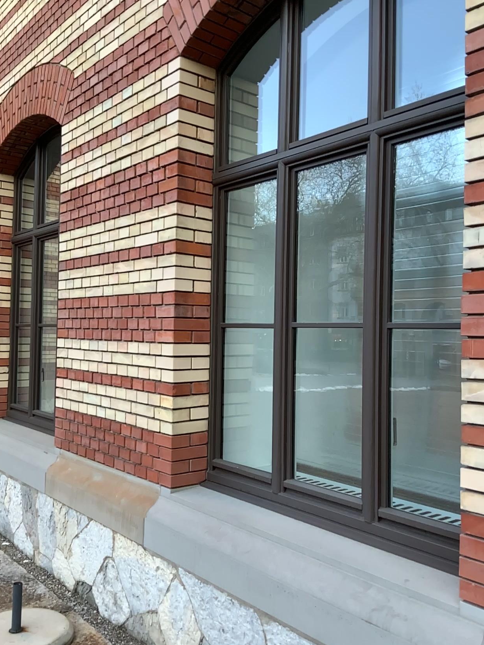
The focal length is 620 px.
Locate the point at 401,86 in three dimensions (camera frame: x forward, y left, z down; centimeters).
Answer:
(260, -67, -99)

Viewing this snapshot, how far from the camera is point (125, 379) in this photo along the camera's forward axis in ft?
12.3

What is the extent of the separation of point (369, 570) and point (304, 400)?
91 centimetres

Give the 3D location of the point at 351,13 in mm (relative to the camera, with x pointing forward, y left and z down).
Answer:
(2958, -525, -1480)

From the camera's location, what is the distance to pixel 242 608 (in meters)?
2.71

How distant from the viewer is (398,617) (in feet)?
6.80

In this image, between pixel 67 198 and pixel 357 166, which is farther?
pixel 67 198

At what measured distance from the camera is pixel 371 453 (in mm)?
2565

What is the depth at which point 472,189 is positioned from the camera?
78.9 inches

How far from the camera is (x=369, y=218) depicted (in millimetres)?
2602

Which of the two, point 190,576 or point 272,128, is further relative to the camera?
point 272,128

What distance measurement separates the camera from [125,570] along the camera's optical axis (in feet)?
11.3

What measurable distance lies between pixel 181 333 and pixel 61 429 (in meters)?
1.69

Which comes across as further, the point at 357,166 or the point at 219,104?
the point at 219,104

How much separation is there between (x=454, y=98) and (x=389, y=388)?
1161 mm

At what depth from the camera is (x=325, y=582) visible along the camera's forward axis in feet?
7.69

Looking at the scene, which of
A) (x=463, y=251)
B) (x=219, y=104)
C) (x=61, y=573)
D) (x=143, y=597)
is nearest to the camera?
(x=463, y=251)

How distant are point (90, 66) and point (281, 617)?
365 centimetres

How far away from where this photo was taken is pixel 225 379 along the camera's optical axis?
3822 mm

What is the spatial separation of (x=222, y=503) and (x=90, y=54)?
313cm

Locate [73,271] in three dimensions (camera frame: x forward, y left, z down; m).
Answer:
(4.49, 1.22, -0.37)

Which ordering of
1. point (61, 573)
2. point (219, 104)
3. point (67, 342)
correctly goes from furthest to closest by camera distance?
point (67, 342)
point (61, 573)
point (219, 104)

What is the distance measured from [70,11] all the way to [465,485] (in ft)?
14.2
